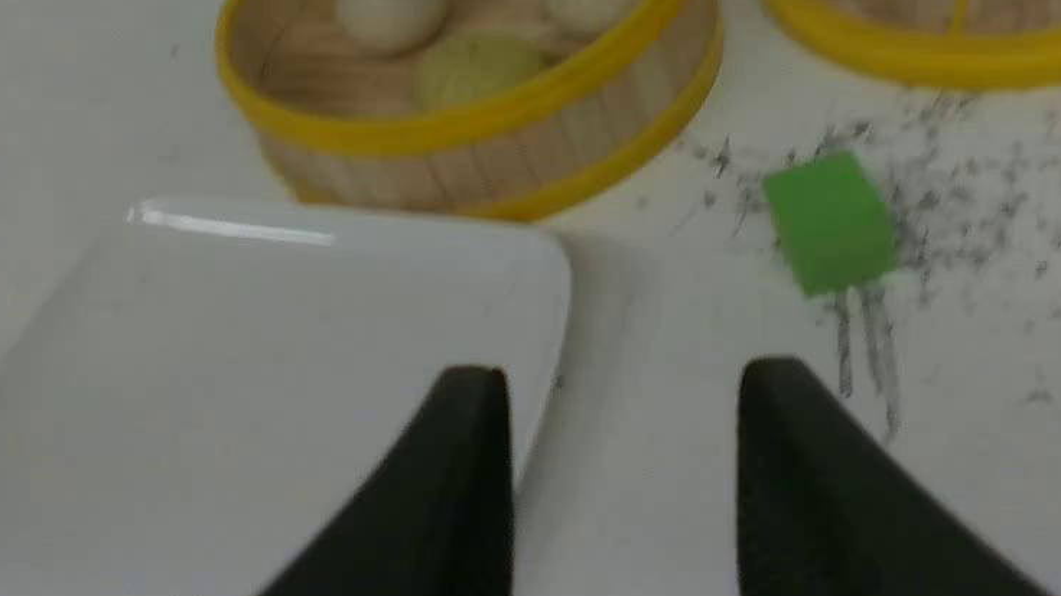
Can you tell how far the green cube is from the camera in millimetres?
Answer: 448
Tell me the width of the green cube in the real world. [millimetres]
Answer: 38
